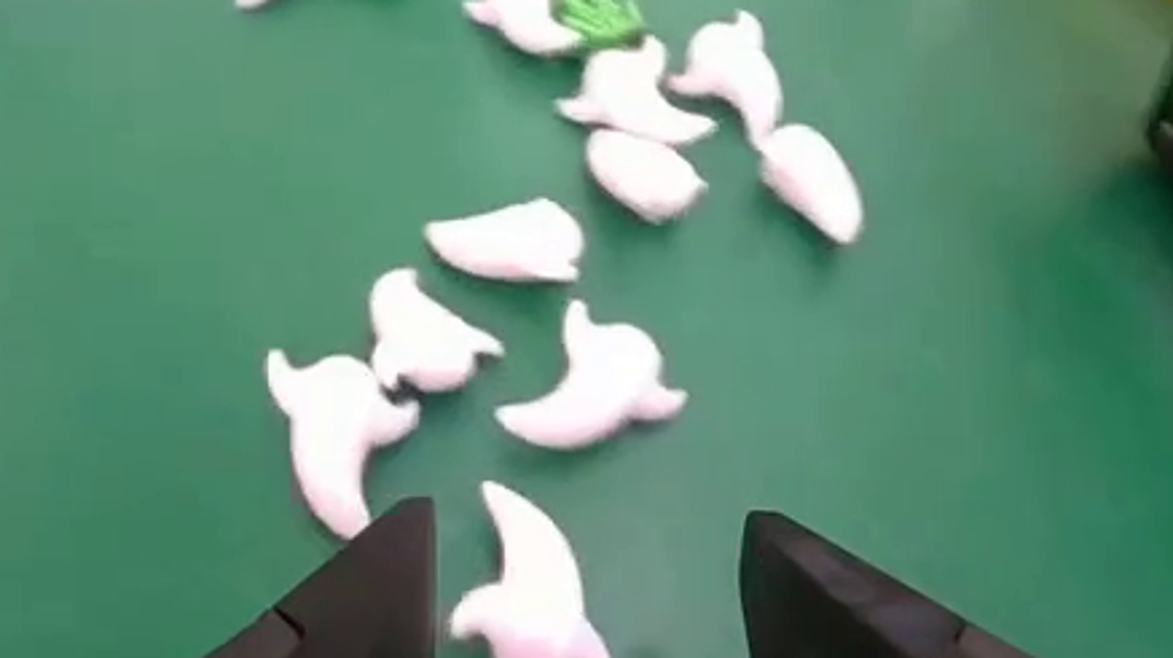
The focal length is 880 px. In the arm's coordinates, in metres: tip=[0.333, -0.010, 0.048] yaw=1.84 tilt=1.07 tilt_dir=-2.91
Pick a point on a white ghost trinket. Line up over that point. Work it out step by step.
White ghost trinket: at (532, 597)
Spot straight below the gripper: (567, 646)
Error right in the picture ≈ -0.005 m
Error up in the picture ≈ 0.008 m
Picture right, in the arm's axes = (cos(yaw), sin(yaw)) = (cos(1.84), sin(1.84)) = (-0.266, 0.964)
Picture up, in the arm's axes = (-sin(yaw), cos(yaw)) = (-0.964, -0.266)
Move = error right · picture right + error up · picture up = -0.005 · (-0.266, 0.964) + 0.008 · (-0.964, -0.266) = (-0.006, -0.007) m
New position = tip + move = (0.333, -0.010) + (-0.006, -0.007) = (0.327, -0.017) m
Length of the move = √((-0.006)² + (-0.007)²) = 0.009 m
Lined up to begin with (within 0.02 m)? 0.009 < 0.02, so yes
